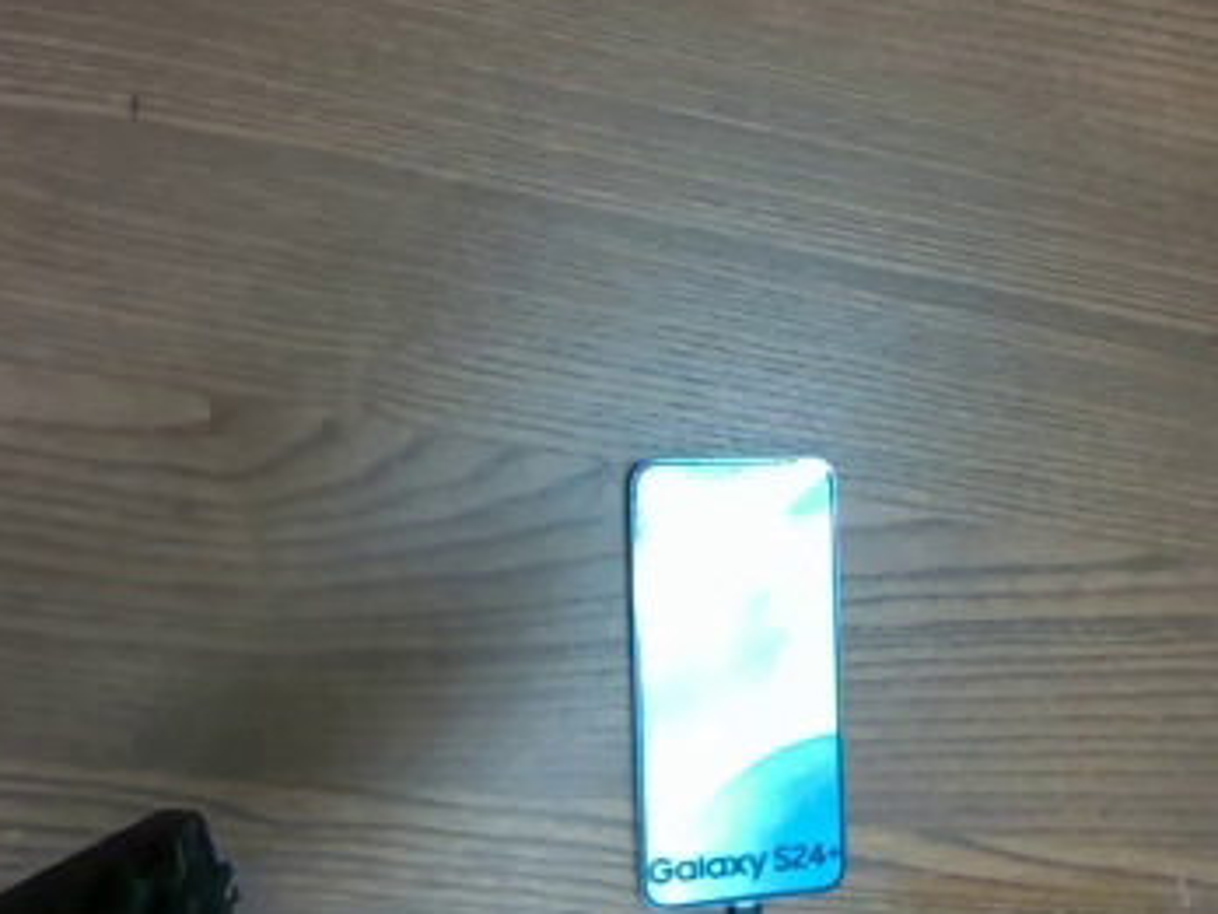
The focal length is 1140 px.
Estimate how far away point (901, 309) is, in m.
0.442
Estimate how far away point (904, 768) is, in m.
0.432
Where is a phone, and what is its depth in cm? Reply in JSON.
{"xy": [736, 520], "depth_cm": 41.1}
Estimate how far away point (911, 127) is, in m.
0.448
